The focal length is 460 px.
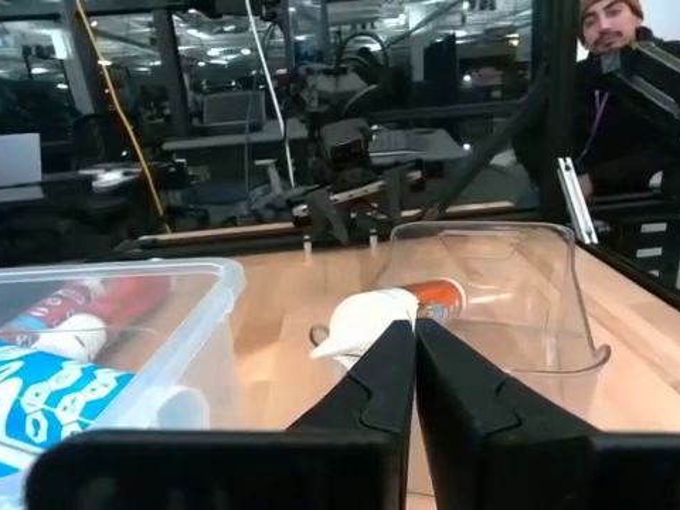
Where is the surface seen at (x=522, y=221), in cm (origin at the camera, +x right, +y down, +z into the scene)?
(31.7, -5.8, 77.6)

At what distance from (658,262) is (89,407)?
84.2 centimetres

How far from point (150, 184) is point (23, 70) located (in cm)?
114.3

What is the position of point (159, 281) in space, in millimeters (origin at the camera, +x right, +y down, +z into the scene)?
(-113, 17, 296)

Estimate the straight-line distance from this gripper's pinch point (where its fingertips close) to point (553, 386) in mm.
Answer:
309

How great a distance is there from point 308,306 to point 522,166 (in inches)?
18.85

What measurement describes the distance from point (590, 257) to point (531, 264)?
0.09 meters

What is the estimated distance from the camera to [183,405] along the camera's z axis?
20.4 centimetres

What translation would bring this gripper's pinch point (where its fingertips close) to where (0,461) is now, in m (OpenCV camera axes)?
(-0.174, 0.075, 0.112)

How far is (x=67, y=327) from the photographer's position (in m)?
0.31

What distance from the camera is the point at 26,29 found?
105.18 inches

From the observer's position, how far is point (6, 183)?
2677mm

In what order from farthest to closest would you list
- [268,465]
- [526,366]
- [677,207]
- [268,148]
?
[268,148], [677,207], [526,366], [268,465]

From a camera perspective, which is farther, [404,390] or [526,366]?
[526,366]

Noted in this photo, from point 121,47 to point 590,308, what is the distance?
281.0 cm

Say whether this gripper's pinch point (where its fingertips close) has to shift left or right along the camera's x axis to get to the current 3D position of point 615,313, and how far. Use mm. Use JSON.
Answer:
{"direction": "right", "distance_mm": 271}

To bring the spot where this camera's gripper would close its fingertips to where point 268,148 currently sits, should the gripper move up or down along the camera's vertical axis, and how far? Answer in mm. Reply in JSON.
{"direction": "up", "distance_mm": 333}

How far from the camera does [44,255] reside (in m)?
2.55

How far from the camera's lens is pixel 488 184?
817 mm

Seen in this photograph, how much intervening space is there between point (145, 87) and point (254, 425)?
106.13 inches

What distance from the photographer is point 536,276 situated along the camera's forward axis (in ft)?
1.85

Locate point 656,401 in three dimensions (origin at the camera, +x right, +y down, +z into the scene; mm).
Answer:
(242, 112, 329)

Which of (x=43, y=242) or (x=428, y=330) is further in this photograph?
(x=43, y=242)

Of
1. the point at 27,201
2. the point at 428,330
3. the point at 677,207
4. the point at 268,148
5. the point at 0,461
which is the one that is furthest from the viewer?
the point at 27,201

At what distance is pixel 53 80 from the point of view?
273.0cm

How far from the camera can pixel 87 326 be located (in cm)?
31.0

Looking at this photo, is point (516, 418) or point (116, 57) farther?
point (116, 57)
